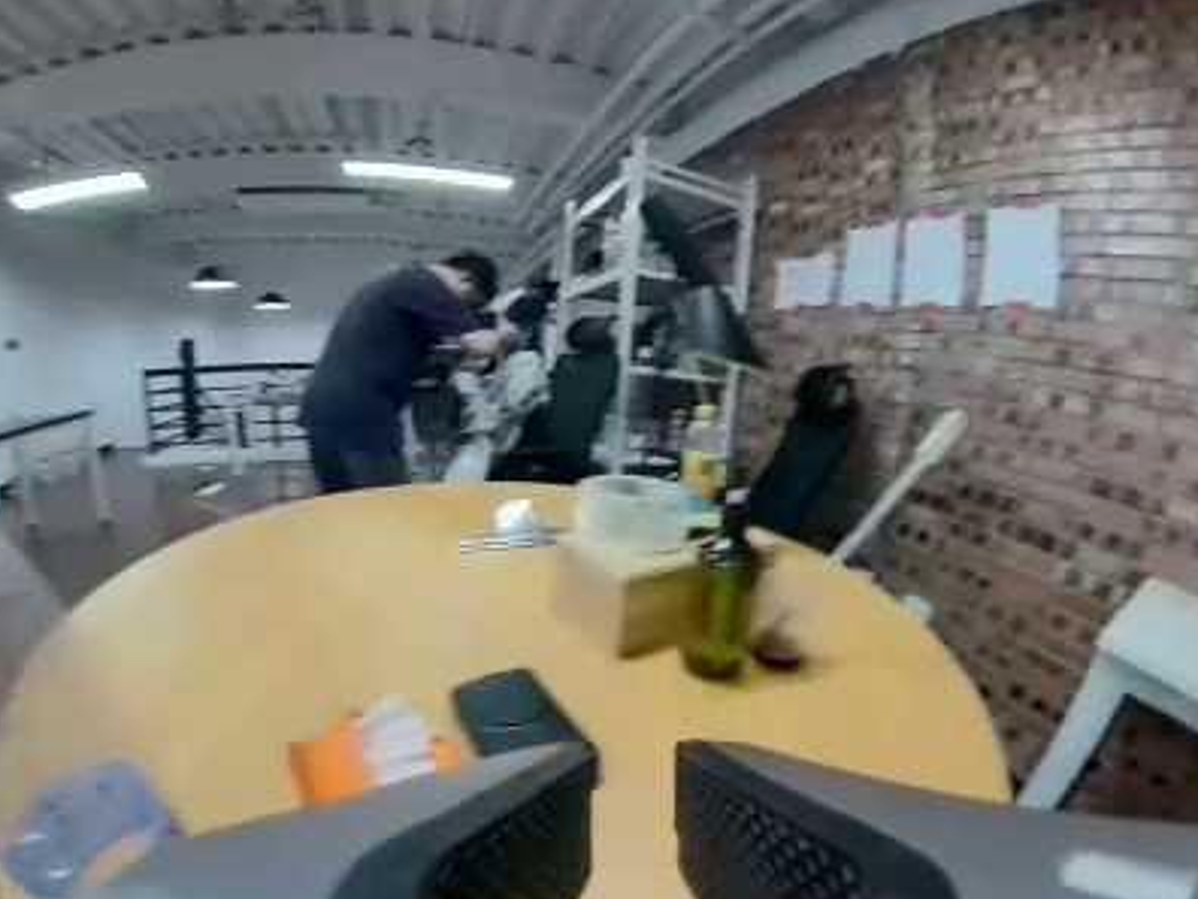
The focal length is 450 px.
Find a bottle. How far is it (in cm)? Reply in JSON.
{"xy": [730, 561], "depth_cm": 36.1}
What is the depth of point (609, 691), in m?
0.368
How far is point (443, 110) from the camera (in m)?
2.765
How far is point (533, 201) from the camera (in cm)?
388.1
